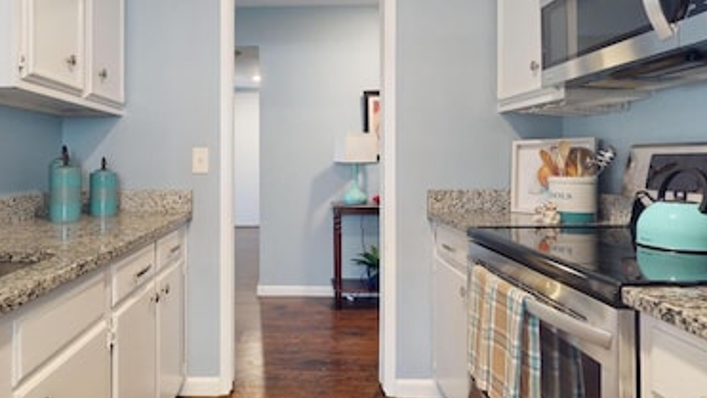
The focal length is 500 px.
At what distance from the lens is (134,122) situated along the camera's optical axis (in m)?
2.25

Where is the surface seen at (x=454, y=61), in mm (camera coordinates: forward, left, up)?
(2415, -461, 661)

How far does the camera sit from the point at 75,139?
222 cm

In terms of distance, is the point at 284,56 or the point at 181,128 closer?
the point at 181,128

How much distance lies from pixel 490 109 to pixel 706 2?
4.24ft

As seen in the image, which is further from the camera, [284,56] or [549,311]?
[284,56]

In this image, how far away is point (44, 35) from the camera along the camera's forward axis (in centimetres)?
148

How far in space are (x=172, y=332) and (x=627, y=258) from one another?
5.36 feet

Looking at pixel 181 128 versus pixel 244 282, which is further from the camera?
pixel 244 282

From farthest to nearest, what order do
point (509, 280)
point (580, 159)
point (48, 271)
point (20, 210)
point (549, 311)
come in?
point (580, 159) > point (20, 210) > point (509, 280) > point (549, 311) > point (48, 271)

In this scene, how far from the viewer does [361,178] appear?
4.11m

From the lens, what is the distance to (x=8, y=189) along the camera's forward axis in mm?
1805

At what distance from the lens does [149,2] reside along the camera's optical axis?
7.22 ft

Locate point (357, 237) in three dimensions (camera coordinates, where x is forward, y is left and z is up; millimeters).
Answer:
(4136, 3, -299)

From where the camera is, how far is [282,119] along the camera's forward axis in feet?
13.4

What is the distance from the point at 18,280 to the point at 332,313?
2859mm

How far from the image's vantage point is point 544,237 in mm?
1683

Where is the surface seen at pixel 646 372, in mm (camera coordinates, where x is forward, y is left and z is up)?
(1038, -529, -315)

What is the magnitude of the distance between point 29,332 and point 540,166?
2057 mm

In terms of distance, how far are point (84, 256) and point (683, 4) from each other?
152 cm

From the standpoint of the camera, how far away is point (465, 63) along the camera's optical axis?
242cm

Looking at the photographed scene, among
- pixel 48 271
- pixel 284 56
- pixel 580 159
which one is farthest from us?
pixel 284 56

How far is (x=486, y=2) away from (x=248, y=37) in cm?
226
